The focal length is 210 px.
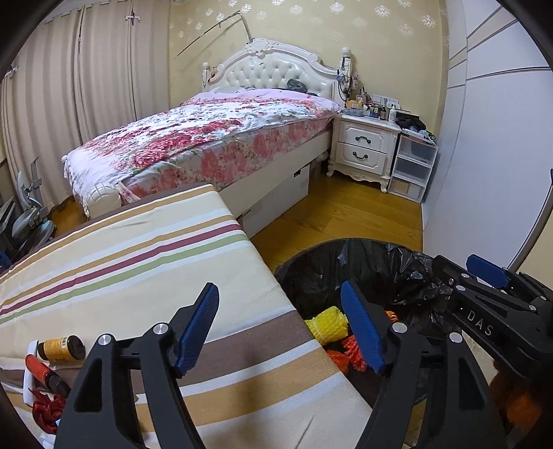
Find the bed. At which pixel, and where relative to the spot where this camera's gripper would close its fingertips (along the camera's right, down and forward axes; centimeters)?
[214, 138], offset (-22.3, -35.8, 53.0)

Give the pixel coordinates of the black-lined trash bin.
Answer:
[346, 266]

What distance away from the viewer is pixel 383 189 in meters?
1.577

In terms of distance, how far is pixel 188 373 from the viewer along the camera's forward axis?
0.117 m

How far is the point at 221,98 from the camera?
1.756 meters

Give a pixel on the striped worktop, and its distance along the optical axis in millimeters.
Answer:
[145,263], 197 millimeters

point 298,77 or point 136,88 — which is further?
point 136,88

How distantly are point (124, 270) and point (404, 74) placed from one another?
2.200m

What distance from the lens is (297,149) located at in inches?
46.45

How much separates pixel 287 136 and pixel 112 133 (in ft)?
4.351

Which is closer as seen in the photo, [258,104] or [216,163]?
[216,163]

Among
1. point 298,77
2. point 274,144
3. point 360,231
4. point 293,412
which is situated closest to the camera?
point 293,412

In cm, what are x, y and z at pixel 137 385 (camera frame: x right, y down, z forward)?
(-10.7, 11.6, 10.0)

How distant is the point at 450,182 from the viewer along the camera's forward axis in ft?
2.713

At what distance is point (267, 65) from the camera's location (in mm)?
1727

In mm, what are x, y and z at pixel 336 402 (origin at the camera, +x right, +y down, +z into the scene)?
(37, 113, 102)

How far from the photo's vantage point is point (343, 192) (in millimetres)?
1583

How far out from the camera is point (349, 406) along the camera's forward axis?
0.099m

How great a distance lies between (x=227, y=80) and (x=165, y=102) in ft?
3.528

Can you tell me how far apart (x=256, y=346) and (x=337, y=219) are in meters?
1.257
